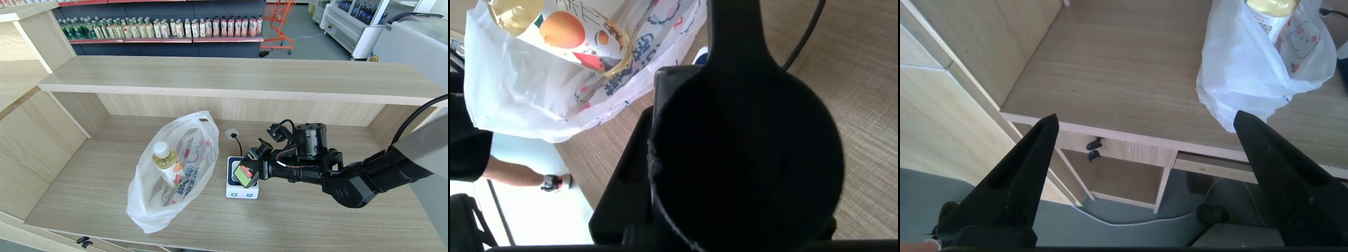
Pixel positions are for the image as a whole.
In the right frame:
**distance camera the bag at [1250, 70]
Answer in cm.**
27.7 cm.

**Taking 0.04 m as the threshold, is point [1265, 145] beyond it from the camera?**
Yes.

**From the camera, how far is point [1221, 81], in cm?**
Estimated at 30.1 cm.

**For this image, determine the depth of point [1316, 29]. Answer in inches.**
I'd estimate 16.3 in.

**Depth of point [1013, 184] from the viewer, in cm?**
Estimated at 8.2 cm.

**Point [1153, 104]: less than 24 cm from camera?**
No.

